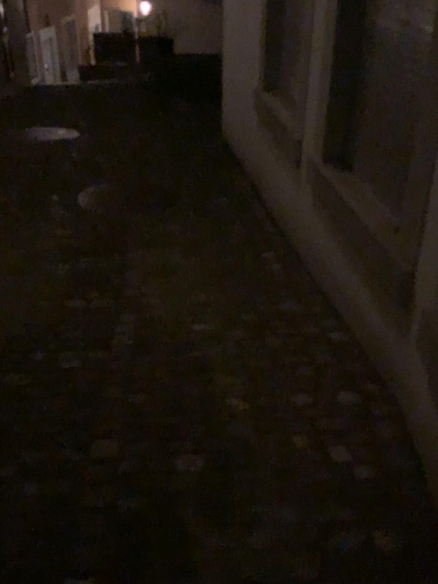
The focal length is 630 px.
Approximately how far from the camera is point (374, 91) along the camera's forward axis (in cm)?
250

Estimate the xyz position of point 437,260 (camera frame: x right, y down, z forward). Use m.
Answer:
(0.62, -0.09, 1.80)

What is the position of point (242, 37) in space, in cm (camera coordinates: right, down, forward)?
(16, -175, 430)

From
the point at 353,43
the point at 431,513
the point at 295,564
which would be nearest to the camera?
the point at 295,564

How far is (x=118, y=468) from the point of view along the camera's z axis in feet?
6.33

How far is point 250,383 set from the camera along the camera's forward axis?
91.9 inches

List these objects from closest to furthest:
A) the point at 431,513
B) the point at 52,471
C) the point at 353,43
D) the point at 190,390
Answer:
the point at 431,513 → the point at 52,471 → the point at 190,390 → the point at 353,43

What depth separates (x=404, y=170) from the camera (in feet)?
7.26

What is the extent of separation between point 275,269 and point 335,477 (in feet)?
5.05

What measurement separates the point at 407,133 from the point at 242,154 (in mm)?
2693

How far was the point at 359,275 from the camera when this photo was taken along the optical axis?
2.57m

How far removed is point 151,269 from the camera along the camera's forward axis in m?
3.27

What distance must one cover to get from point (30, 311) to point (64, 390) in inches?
26.1

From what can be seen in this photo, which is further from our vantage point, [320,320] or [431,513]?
[320,320]

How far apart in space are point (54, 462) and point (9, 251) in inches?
71.3

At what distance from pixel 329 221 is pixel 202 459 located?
1.36m

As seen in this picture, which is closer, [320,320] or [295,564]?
[295,564]

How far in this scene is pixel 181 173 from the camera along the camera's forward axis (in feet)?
16.2

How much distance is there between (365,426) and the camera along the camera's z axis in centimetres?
210

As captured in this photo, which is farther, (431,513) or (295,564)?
(431,513)

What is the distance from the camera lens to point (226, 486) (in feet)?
6.08

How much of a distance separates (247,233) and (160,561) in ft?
7.77

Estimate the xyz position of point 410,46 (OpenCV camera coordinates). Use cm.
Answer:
(65, -84, 215)
